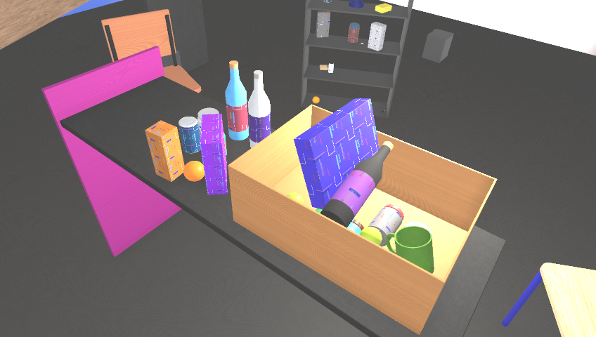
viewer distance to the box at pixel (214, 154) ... 118.2 cm
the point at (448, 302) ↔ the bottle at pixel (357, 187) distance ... 37.9 cm
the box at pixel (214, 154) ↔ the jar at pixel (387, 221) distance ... 54.3 cm
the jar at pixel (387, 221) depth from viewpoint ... 112.8 cm
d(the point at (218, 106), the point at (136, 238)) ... 99.5 cm
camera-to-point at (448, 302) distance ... 102.2 cm
